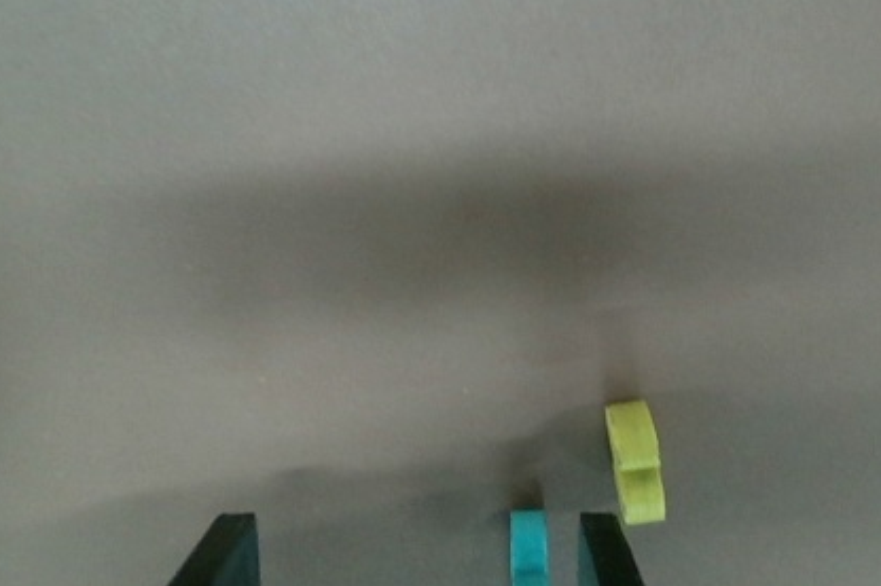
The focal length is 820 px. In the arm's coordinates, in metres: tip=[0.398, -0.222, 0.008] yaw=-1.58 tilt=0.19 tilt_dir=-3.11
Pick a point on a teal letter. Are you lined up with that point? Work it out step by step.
Teal letter: pixel (526, 584)
Going straight down, the gripper lands at: (420, 501)
Error right in the image ≈ 0.023 m
Error up in the image ≈ -0.017 m
Image right, in the arm's axes = (cos(yaw), sin(yaw)) = (cos(-1.58), sin(-1.58)) = (-0.009, -1.000)
Image up, in the arm's axes = (-sin(yaw), cos(yaw)) = (1.000, -0.009)
Move = error right × image right + error up × image up = 0.023 × (-0.009, -1.000) + (-0.017) × (1.000, -0.009) = (-0.017, -0.023) m
New position = tip + move = (0.398, -0.222) + (-0.017, -0.023) = (0.381, -0.245) m
Distance to move = √((-0.017)² + (-0.023)²) = 0.029 m
Lined up (within 0.02 m)? 0.029 ≥ 0.02, so no
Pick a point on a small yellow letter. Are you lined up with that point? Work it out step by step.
Small yellow letter: pixel (632, 462)
Going straight down, the gripper lands at: (420, 501)
Error right in the image ≈ 0.044 m
Error up in the image ≈ 0.017 m
Image right, in the arm's axes = (cos(yaw), sin(yaw)) = (cos(-1.58), sin(-1.58)) = (-0.009, -1.000)
Image up, in the arm's axes = (-sin(yaw), cos(yaw)) = (1.000, -0.009)
Move = error right × image right + error up × image up = 0.044 × (-0.009, -1.000) + 0.017 × (1.000, -0.009) = (0.017, -0.044) m
New position = tip + move = (0.398, -0.222) + (0.017, -0.044) = (0.415, -0.266) m
Distance to move = √(0.017² + (-0.044)²) = 0.047 m
Lined up (within 0.02 m)? 0.047 ≥ 0.02, so no
